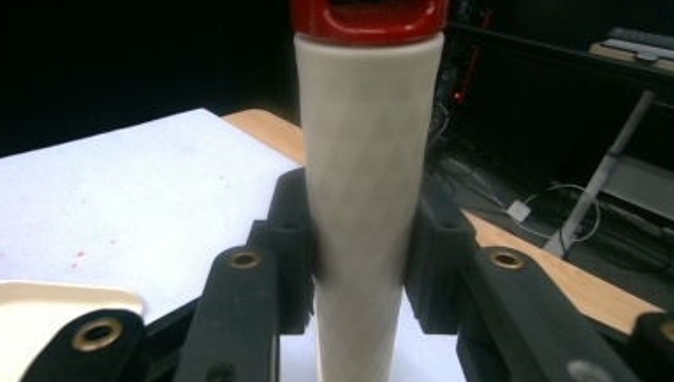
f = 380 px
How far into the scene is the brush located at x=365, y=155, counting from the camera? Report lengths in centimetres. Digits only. 7.2
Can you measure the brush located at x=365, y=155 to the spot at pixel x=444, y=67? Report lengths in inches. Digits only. 71.9
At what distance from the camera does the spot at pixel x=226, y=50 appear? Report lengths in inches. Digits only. 48.8
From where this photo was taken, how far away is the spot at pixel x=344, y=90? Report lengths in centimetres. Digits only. 6.6
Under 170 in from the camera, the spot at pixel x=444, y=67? yes
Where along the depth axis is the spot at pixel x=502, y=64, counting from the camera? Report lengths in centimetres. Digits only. 162.7
